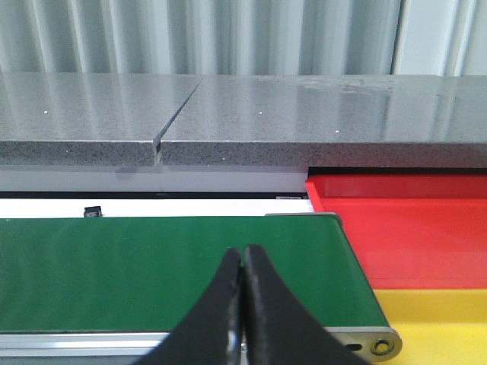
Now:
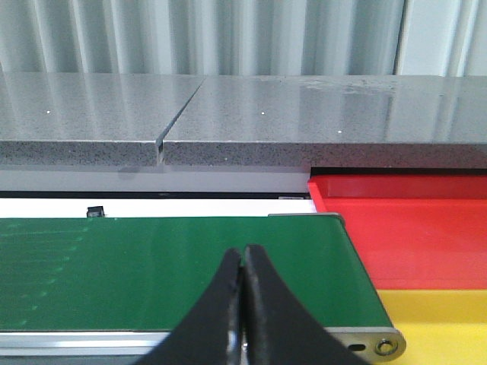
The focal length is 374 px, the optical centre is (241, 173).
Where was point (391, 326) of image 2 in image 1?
[387, 326]
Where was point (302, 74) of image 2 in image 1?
[300, 73]
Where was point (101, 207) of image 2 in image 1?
[99, 208]
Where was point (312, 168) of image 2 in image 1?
[309, 168]
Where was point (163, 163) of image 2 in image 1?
[161, 163]
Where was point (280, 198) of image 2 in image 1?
[278, 197]
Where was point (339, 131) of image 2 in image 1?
[337, 131]
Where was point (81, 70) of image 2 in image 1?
[80, 70]
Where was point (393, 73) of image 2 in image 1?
[391, 72]
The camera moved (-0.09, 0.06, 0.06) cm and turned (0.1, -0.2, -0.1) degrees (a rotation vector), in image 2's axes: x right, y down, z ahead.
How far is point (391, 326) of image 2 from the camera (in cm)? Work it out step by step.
Match in image 1: (387, 326)
Lens distortion: small
Without the rotation = (387, 326) rotated by (-0.1, 0.2, 0.1) degrees = (388, 327)
Shift in x = 388 - 391 = -3 px, too small to triangulate
Depth by eye ~ 25.3 cm
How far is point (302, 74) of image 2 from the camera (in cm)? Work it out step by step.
Match in image 1: (300, 73)
Lens distortion: small
Without the rotation = (300, 73) rotated by (-0.1, 0.2, 0.1) degrees = (301, 74)
Shift in x = 301 - 302 = -1 px, too small to triangulate
Depth by eye ~ 107.0 cm
